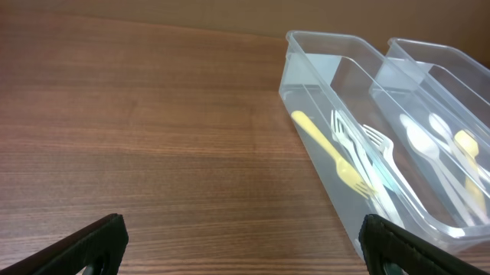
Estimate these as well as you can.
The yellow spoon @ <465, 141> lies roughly 16.8 in from the fingertips.
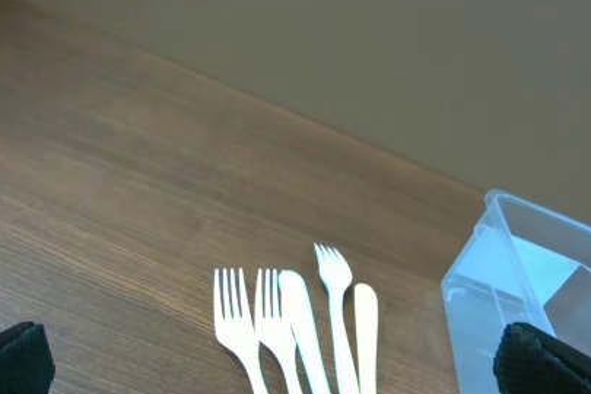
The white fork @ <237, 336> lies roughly 8.7 in from the fingertips.
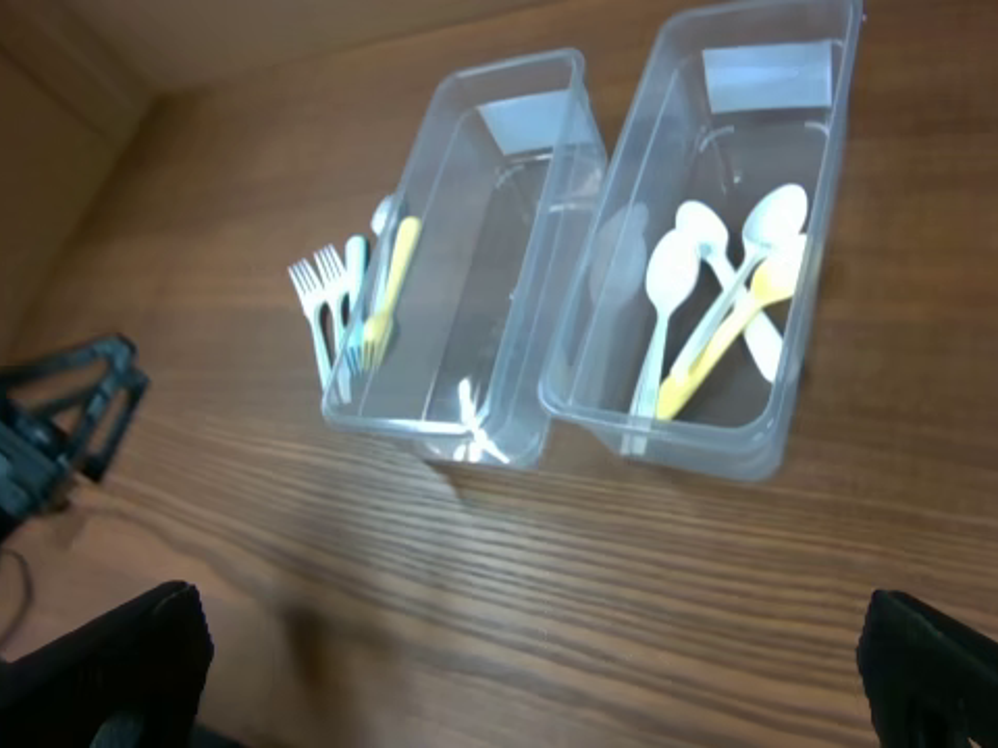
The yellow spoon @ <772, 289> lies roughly 15.4 in from the fingertips.
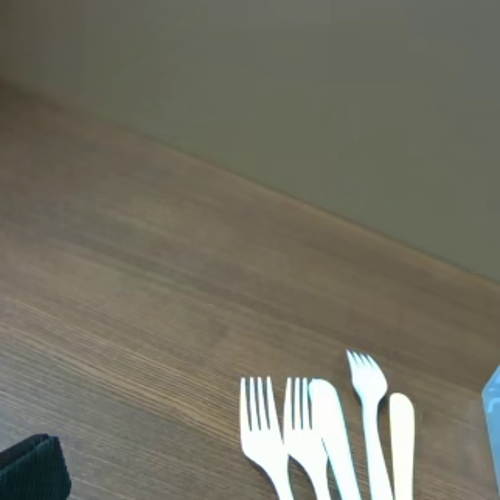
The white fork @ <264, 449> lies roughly 8.7 in from the fingertips.
